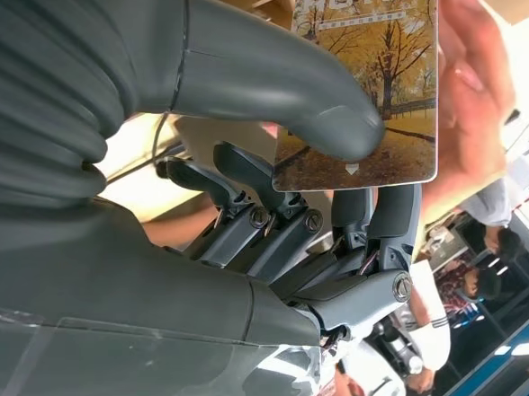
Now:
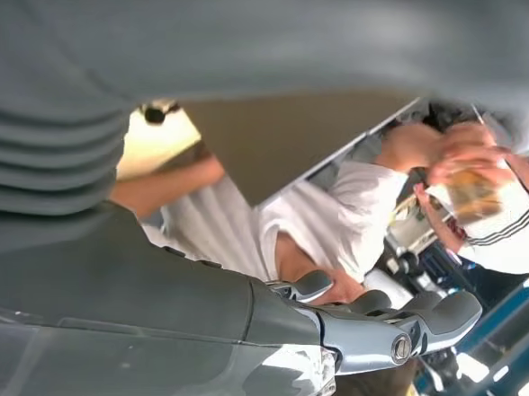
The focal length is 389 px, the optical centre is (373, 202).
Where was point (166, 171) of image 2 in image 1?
[168, 219]
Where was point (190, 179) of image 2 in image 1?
[189, 229]
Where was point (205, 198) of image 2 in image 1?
hidden
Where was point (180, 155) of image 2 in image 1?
[179, 207]
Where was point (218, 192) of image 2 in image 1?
hidden
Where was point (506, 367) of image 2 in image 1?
out of view
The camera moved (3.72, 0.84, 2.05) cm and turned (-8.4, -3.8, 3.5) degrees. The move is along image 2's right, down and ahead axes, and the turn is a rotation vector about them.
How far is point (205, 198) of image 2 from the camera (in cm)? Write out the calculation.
In image 1: hidden, so can't triangulate
Depth by eye ≈ 67.2 cm
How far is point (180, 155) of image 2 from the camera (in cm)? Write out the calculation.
In image 1: (179, 207)
Lens distortion: small
Corrected for the turn = (179, 207) rotated by (8.4, 3.8, -3.5) degrees = (208, 161)
Shift in x = 208 - 180 = 28 px
Pixels from centre = 208 - 373 = -165 px
Depth = (focal length · move right - pixels from centre · move ahead) / shift = (389 · 3.72 - (-165) · 2.05) / 28 = (1447.08 - (-338.25)) / 28 = 1785.33 / 28 = 63.8 cm
